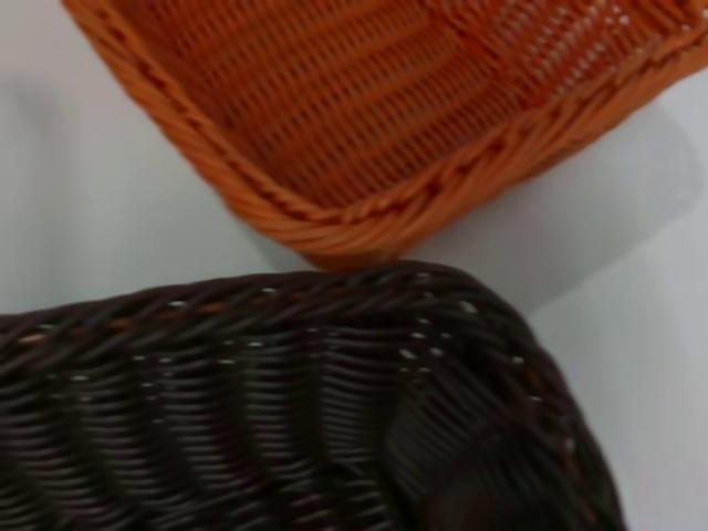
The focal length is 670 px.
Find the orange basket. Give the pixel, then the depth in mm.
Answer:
(365, 145), 297 mm

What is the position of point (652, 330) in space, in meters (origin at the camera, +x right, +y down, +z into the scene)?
(0.121, 0.026, 0.283)

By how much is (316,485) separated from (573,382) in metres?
0.111

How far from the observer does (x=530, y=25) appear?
30.6 cm

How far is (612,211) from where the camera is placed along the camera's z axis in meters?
0.306

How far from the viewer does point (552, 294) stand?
285mm

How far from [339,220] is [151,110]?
7.3 cm

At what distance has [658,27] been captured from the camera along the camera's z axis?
0.260 m

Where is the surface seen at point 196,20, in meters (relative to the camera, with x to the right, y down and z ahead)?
(-0.077, -0.115, 0.316)

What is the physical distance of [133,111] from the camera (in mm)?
309

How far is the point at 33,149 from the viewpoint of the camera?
297mm

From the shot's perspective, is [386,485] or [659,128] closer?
[386,485]

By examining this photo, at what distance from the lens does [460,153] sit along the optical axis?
0.657ft

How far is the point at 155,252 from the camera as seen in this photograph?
28.1cm

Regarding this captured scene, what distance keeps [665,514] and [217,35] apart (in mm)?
275

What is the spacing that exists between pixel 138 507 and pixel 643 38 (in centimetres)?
25.3
